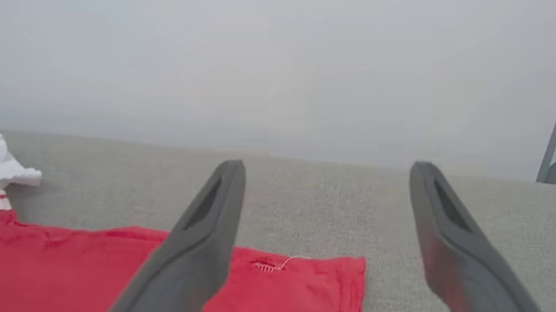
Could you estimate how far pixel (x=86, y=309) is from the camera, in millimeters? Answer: 285
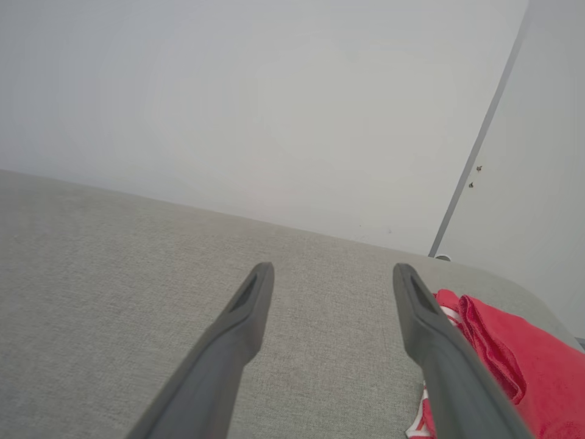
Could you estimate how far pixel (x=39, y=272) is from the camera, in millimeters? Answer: 296
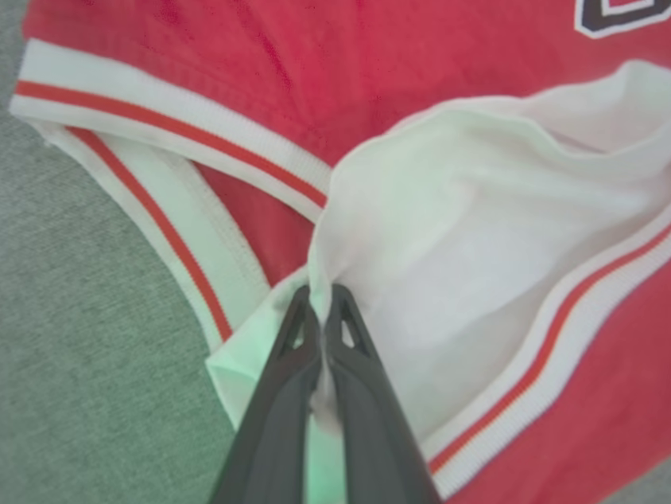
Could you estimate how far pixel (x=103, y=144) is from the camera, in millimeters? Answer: 104
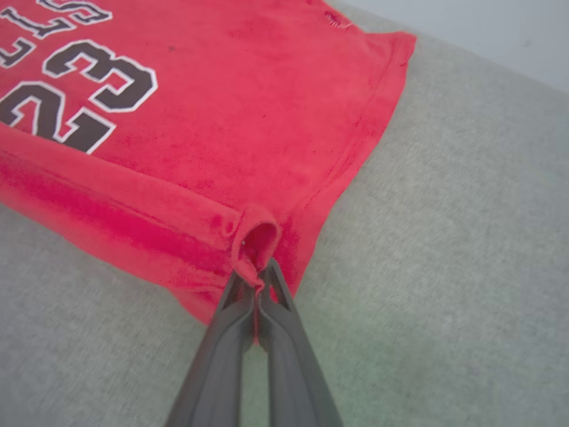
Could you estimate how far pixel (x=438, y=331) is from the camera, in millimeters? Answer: 158
